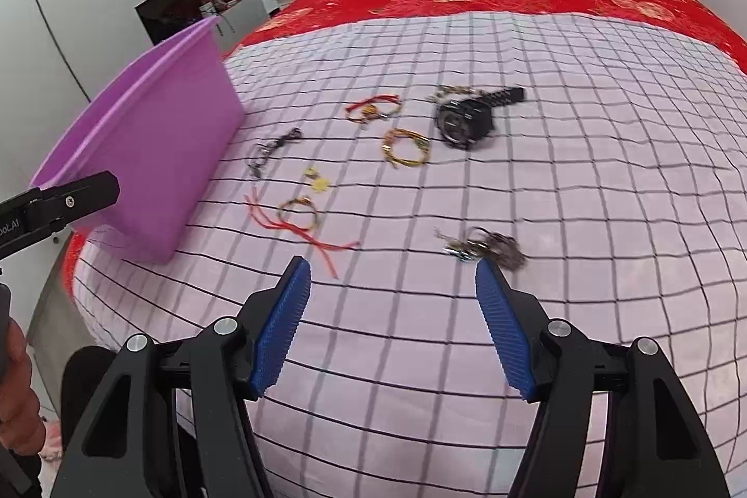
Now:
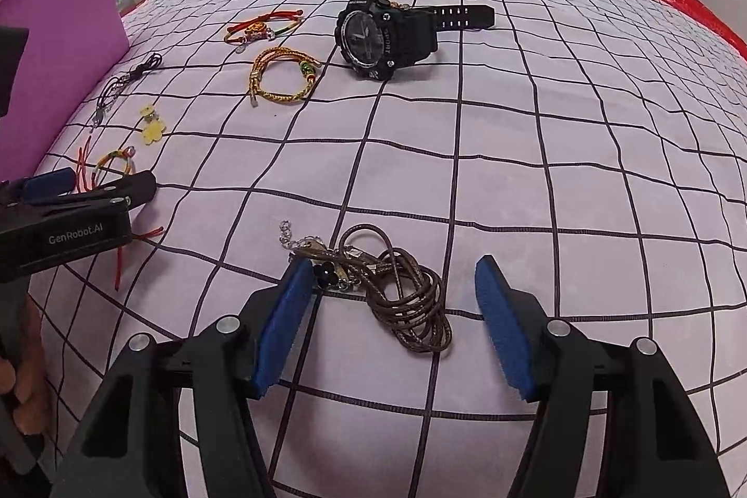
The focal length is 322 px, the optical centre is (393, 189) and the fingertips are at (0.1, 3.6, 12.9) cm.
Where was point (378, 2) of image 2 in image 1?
[462, 106]
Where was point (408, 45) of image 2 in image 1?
[480, 129]
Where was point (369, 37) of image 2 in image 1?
[458, 126]
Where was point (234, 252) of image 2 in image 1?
[415, 245]
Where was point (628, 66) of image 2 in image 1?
[615, 114]
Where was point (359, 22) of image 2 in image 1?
[451, 118]
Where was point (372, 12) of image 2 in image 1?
[459, 113]
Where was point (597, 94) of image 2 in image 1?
[589, 144]
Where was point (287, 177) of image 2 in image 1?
[430, 207]
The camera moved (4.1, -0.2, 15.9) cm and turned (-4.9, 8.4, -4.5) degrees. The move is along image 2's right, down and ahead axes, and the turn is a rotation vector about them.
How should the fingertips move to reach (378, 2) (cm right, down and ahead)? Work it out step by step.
Same point in image 1: (462, 106)
Lens distortion: too large to triangulate
Depth ≈ 16.6 cm
Right of the camera ≈ -0.9 cm
Down from the camera ≈ -11.0 cm
Offset = (right, down, depth) − fingertips = (-0.9, -11.0, 16.6) − (0.1, 3.6, 12.9) = (-1.0, -14.6, 3.7) cm
Is that point where the fingertips would close? no
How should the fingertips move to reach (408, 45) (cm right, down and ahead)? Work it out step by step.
Same point in image 1: (480, 129)
Lens distortion: too large to triangulate
Depth ≈ 17.4 cm
Right of the camera ≈ 0.9 cm
Down from the camera ≈ -8.4 cm
Offset = (right, down, depth) − fingertips = (0.9, -8.4, 17.4) − (0.1, 3.6, 12.9) = (0.8, -12.0, 4.5) cm
Is that point where the fingertips would close? no
